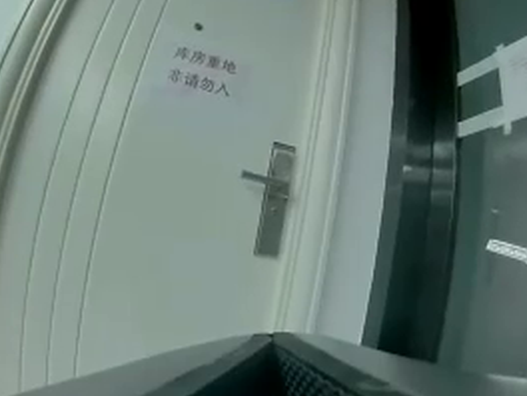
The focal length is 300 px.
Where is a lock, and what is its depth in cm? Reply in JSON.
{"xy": [270, 201], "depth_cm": 86.4}
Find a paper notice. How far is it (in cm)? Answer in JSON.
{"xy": [200, 71], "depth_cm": 86.5}
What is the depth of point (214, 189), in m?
0.838
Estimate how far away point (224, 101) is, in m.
0.874
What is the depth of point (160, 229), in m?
0.785
